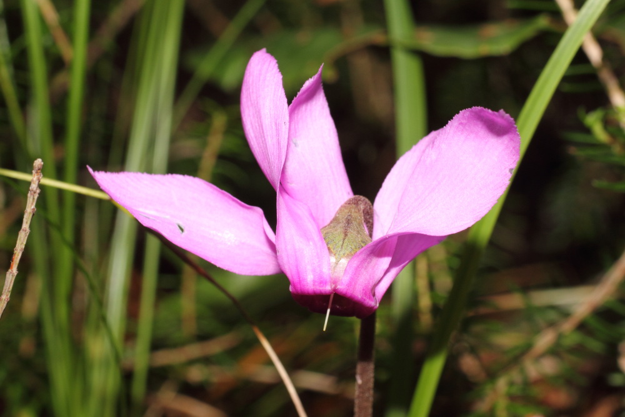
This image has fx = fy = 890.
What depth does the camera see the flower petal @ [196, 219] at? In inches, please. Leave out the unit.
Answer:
3.2
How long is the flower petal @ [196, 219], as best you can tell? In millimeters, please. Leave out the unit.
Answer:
19
